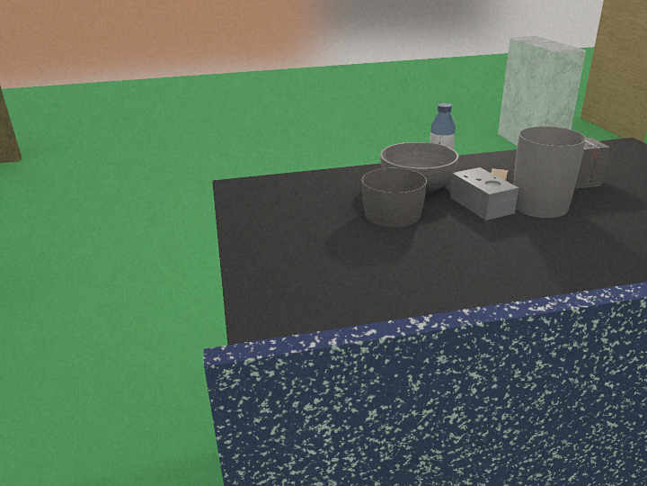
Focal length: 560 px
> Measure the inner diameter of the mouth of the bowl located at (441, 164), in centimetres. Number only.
15.5
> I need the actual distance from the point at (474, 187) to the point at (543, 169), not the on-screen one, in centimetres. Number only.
12.6
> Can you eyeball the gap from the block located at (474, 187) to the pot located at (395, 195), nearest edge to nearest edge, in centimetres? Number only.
8.5
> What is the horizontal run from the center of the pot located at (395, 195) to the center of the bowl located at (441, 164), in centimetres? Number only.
15.3
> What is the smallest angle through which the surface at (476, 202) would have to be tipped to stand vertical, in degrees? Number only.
0
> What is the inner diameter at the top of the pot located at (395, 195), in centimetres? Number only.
12.0
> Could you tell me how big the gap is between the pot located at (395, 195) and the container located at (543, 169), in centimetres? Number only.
17.7
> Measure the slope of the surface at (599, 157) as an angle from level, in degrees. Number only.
90
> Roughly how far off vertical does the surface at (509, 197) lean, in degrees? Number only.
0
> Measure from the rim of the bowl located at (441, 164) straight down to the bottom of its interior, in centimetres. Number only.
6.9
